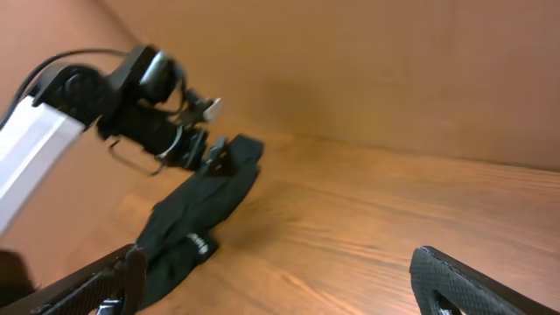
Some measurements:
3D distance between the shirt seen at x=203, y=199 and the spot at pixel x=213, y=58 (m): 0.389
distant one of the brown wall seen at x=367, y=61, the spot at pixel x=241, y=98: spot at pixel x=241, y=98
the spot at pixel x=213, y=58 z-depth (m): 0.743
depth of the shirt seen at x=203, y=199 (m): 0.805
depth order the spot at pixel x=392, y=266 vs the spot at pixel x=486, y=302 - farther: spot at pixel x=392, y=266
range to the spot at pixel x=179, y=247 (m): 0.704
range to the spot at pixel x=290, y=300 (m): 0.543
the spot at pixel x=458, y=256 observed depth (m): 0.485
